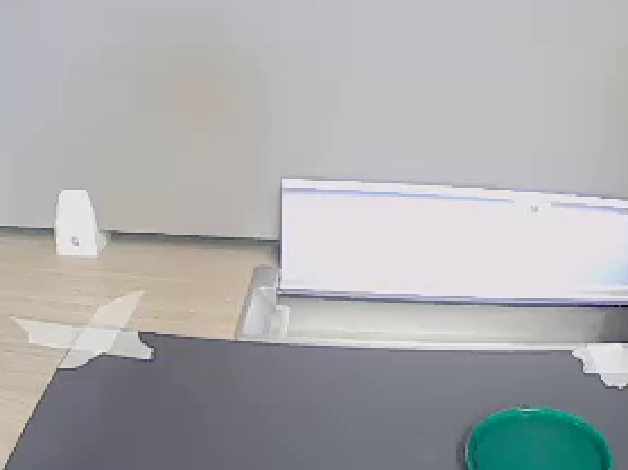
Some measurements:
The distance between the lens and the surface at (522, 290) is 0.507 m.
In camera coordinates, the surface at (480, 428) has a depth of 0.337 m.
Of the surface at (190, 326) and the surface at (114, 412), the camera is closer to the surface at (114, 412).
